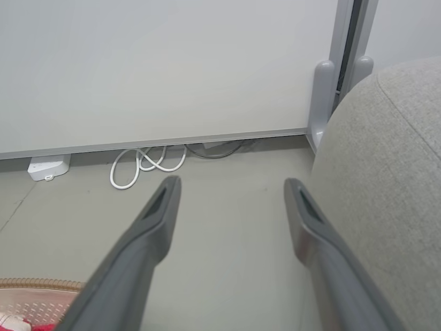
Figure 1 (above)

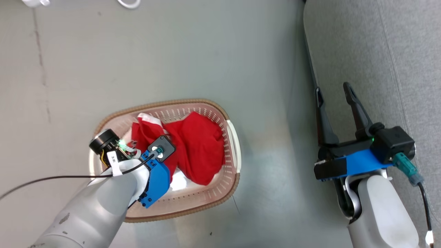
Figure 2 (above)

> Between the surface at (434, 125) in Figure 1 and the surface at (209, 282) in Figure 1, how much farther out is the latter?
0.273 m.
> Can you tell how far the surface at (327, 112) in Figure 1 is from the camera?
0.591 m.
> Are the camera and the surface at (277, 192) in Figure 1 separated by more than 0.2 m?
Yes.
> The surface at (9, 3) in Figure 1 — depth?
0.456 m.
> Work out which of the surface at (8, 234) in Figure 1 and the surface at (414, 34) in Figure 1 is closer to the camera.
The surface at (414, 34) in Figure 1.
